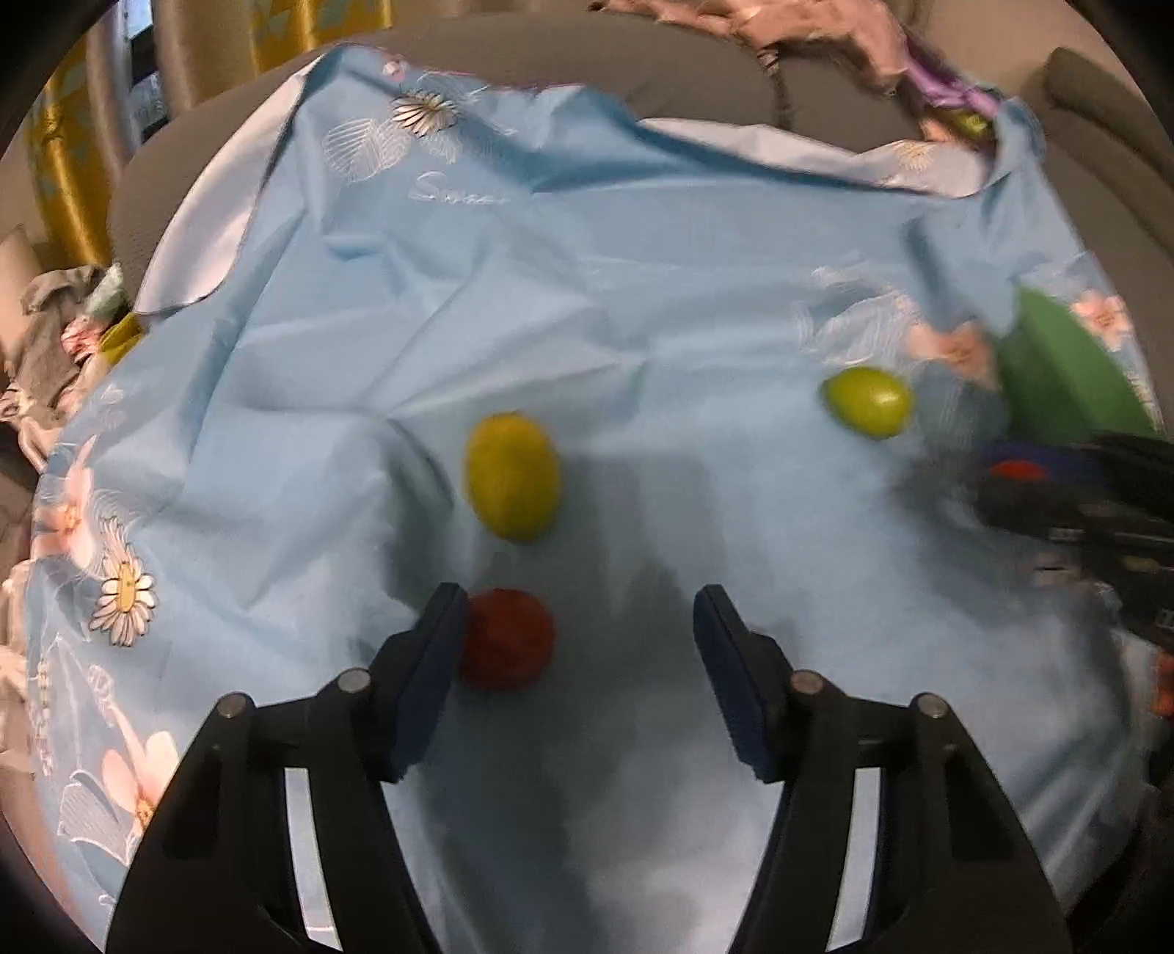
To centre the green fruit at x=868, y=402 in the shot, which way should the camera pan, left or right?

Right

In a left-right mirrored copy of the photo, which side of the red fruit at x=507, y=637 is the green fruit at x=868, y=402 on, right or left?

Left

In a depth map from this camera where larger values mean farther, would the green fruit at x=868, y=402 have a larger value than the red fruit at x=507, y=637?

Yes

